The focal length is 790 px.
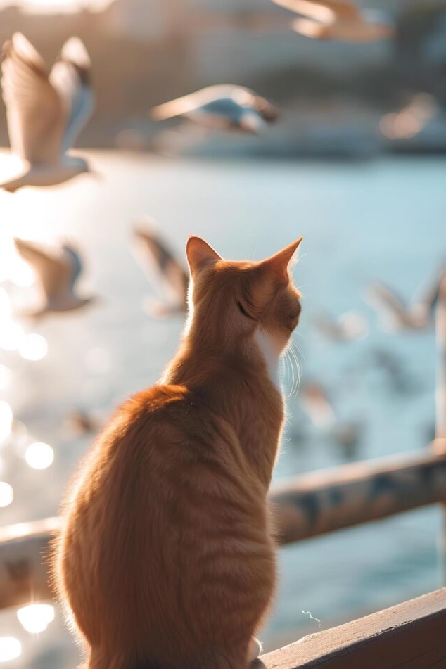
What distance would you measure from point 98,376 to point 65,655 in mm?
4297

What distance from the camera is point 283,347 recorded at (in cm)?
120

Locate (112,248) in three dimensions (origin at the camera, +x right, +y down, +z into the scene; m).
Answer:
(-1.85, -1.43, 13.26)

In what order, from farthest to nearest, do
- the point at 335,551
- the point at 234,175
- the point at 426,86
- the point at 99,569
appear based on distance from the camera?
the point at 234,175
the point at 426,86
the point at 335,551
the point at 99,569

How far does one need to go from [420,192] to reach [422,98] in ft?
9.62

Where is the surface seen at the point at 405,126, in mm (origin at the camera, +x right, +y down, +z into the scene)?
(4080, -4653, 17746)

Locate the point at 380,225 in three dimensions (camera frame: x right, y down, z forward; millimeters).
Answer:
(3573, -2477, 18031)

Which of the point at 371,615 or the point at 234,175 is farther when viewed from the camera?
the point at 234,175

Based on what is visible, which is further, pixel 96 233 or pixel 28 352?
pixel 96 233

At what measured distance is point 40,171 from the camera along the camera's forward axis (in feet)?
4.79

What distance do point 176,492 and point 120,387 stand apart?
268 inches

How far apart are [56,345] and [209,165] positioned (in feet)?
21.1

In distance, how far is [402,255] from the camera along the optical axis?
45.6ft

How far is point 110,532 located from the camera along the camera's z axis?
0.89 metres

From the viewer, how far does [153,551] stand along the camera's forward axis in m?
0.88

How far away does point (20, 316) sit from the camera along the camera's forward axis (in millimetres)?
3634

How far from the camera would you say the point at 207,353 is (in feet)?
3.55

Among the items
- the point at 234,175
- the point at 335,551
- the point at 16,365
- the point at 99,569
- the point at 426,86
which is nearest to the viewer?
the point at 99,569

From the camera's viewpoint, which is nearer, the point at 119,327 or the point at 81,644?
the point at 81,644

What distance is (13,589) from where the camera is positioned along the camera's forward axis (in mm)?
1549

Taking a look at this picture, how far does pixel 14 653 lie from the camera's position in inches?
157

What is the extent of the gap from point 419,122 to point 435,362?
9323 mm

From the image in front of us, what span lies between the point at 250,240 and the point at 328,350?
1.80 metres
